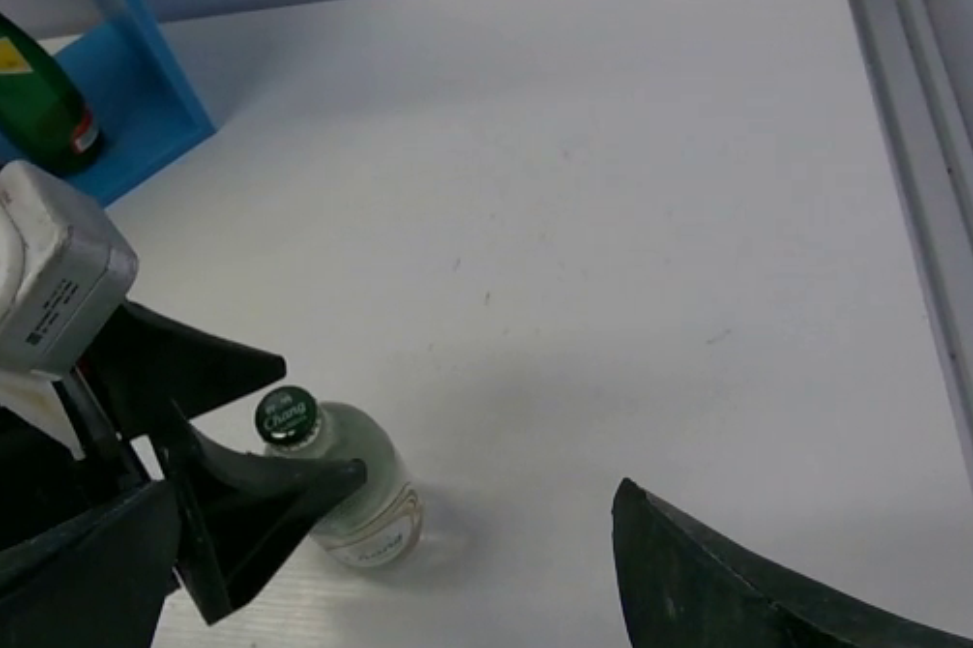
Check the distance from my fingertips to the green cap seen at 289,412. Answer in centimetres.
around 17.0cm

